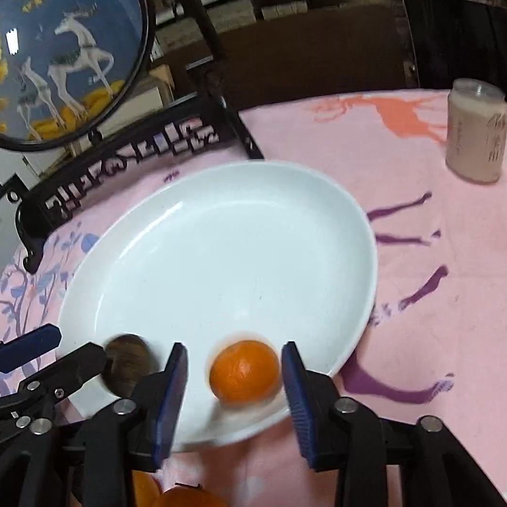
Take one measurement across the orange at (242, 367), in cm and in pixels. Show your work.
Physical size ≈ 3.3 cm
Edge pixels: (236, 342), (251, 403)
Size in pixels = √((251 − 236)² + (403 − 342)²) = 63 px
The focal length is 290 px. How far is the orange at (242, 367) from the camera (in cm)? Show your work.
Distance from the camera = focal length × physical size ÷ size in pixels = 290 × 3.3 ÷ 63 = 15.2 cm
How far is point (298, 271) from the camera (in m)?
0.209
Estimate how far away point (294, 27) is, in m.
0.682
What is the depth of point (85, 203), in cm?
43.4
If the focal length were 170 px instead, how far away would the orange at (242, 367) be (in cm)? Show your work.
Distance from the camera = focal length × physical size ÷ size in pixels = 170 × 3.3 ÷ 63 = 8.9 cm
